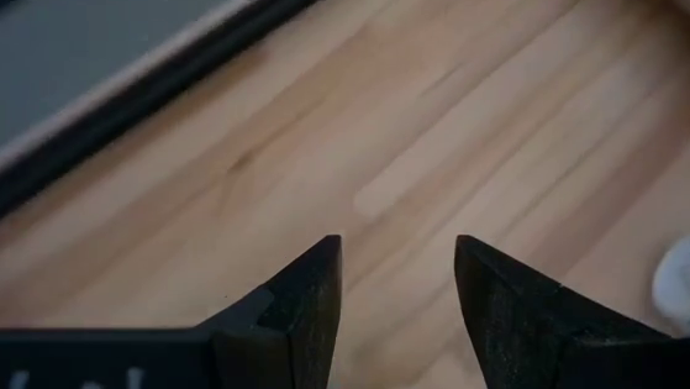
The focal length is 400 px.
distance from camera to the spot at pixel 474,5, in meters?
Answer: around 0.313 m
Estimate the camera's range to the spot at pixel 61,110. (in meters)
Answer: around 0.278 m
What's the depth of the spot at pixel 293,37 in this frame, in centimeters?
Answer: around 30.1 cm
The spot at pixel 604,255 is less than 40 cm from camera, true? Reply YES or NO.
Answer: YES
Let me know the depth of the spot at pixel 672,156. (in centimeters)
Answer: around 29.4 cm
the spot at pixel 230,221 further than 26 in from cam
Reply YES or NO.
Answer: NO
